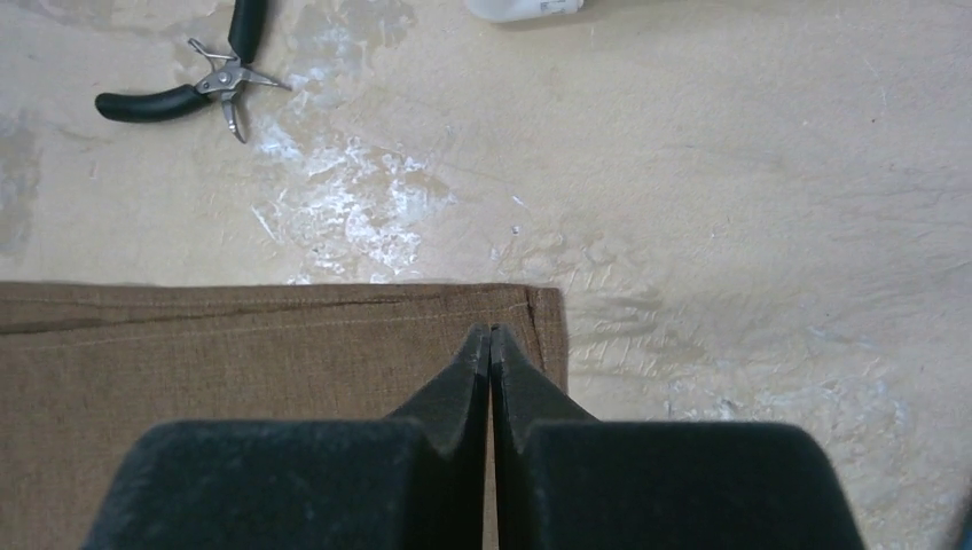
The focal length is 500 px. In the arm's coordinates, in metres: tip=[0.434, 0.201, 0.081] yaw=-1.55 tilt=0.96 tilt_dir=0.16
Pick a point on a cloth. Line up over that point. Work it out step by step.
Cloth: pixel (126, 358)
Going straight down, the gripper lands at: (522, 326)
Error right in the image ≈ -0.200 m
Error up in the image ≈ -0.018 m
Image right, in the arm's axes = (cos(yaw), sin(yaw)) = (cos(-1.55), sin(-1.55)) = (0.021, -1.000)
Image up, in the arm's axes = (-sin(yaw), cos(yaw)) = (1.000, 0.021)
Move = error right · image right + error up · image up = -0.200 · (0.021, -1.000) + (-0.018) · (1.000, 0.021) = (-0.022, 0.200) m
Target = tip + move = (0.434, 0.201) + (-0.022, 0.200) = (0.412, 0.401) m
Length of the move = √((-0.022)² + 0.200²) = 0.201 m
Lined up already (within 0.02 m)? 0.201 ≥ 0.02, so no
